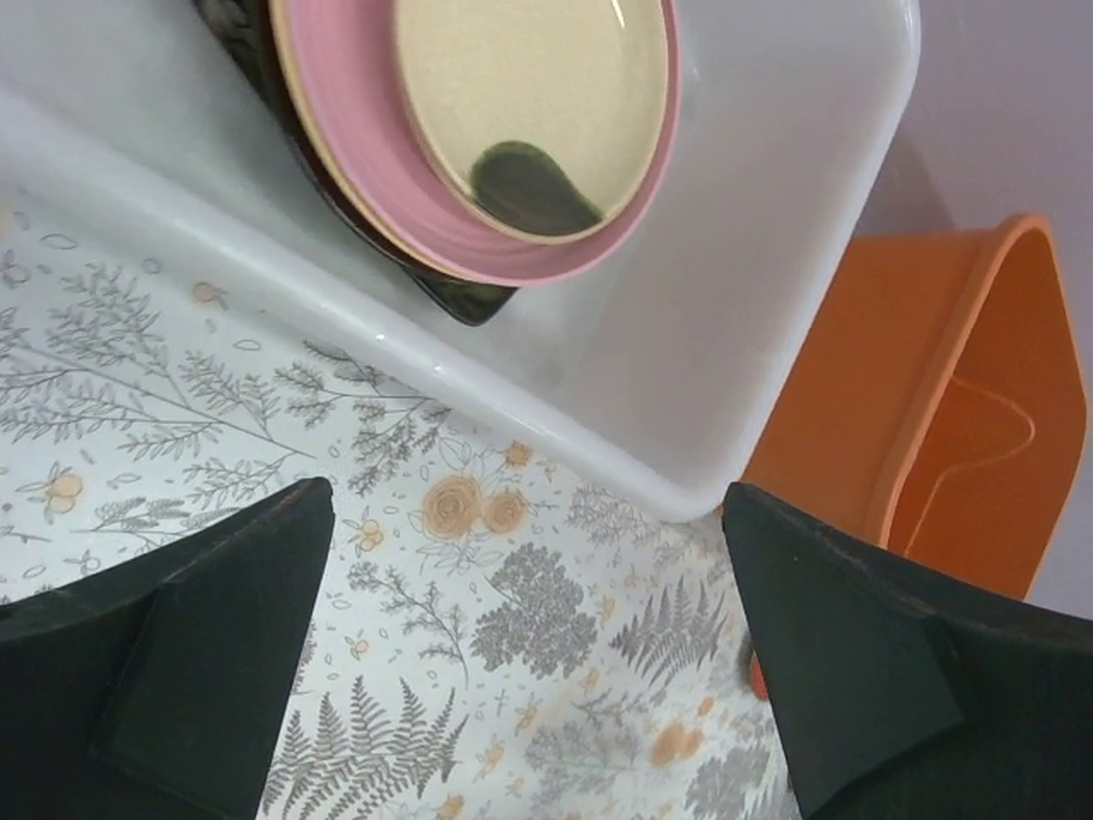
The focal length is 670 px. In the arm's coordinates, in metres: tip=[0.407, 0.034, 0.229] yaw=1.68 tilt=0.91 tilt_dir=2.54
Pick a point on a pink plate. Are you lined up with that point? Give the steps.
Pink plate: at (344, 43)
Spot straight below the gripper: (238, 373)
Offset right in the image ≈ 0.030 m
Offset up in the image ≈ 0.129 m
Image right, in the arm's axes = (cos(yaw), sin(yaw)) = (cos(1.68), sin(1.68)) = (-0.109, 0.994)
Image up, in the arm's axes = (-sin(yaw), cos(yaw)) = (-0.994, -0.109)
Move = offset right × image right + offset up × image up = 0.030 × (-0.109, 0.994) + 0.129 × (-0.994, -0.109) = (-0.131, 0.016) m
Target = tip + move = (0.407, 0.034) + (-0.131, 0.016) = (0.276, 0.050) m
Length of the move = √((-0.131)² + 0.016²) = 0.132 m
Lined up (within 0.02 m)? 0.132 ≥ 0.02, so no
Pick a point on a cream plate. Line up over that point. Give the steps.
Cream plate: at (537, 98)
Spot straight below the gripper: (238, 373)
Offset right in the image ≈ 0.122 m
Offset up in the image ≈ 0.122 m
Image right, in the arm's axes = (cos(yaw), sin(yaw)) = (cos(1.68), sin(1.68)) = (-0.109, 0.994)
Image up, in the arm's axes = (-sin(yaw), cos(yaw)) = (-0.994, -0.109)
Move = offset right × image right + offset up × image up = 0.122 × (-0.109, 0.994) + 0.122 × (-0.994, -0.109) = (-0.135, 0.108) m
Target = tip + move = (0.407, 0.034) + (-0.135, 0.108) = (0.272, 0.142) m
Length of the move = √((-0.135)² + 0.108²) = 0.173 m
Lined up before moving (within 0.02 m)? 0.173 ≥ 0.02, so no
